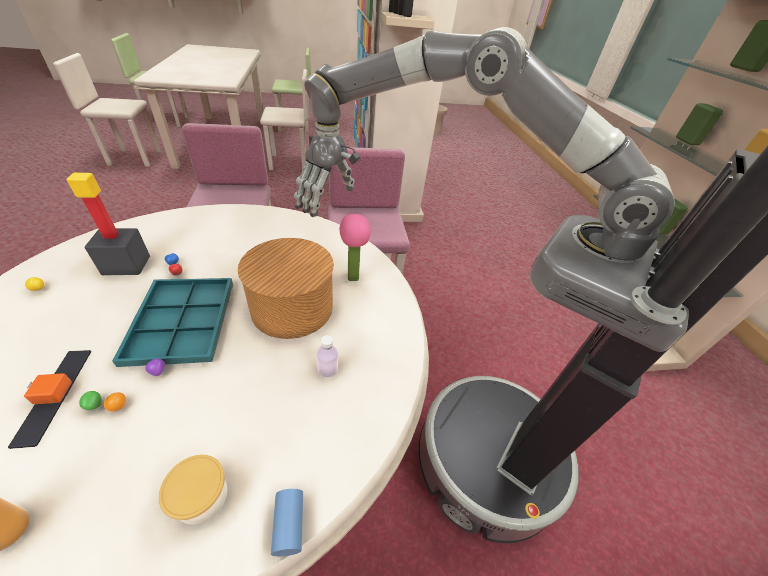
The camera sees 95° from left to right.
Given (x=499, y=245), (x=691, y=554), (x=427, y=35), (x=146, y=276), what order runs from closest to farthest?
(x=427, y=35) → (x=146, y=276) → (x=691, y=554) → (x=499, y=245)

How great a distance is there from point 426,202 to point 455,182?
581mm

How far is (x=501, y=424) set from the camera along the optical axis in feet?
4.70

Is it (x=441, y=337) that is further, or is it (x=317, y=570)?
(x=441, y=337)

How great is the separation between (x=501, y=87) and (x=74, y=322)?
4.172 ft

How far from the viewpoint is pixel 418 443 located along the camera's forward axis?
5.043ft

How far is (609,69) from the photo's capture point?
316.9 centimetres

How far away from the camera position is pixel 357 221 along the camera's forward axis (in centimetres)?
109.4

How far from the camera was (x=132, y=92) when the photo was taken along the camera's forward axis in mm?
4780

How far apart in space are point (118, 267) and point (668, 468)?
7.944 feet

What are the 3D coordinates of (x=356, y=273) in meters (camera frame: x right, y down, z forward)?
(-0.097, -0.051, 1.236)

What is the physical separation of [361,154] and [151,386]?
4.791ft

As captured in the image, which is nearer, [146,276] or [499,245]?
[146,276]

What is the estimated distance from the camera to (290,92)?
392.0 cm

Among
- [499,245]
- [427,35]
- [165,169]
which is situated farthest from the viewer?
[165,169]

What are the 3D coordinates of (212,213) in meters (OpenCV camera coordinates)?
(-0.731, -0.318, 1.493)

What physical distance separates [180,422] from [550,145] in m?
1.02

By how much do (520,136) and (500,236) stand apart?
261.0 cm

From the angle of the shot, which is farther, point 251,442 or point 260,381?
point 260,381

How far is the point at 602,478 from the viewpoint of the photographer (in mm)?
1566

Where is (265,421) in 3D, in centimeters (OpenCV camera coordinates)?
(-29.0, 32.7, 85.7)

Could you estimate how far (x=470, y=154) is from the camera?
4.22 meters

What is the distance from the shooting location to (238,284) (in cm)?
119.5
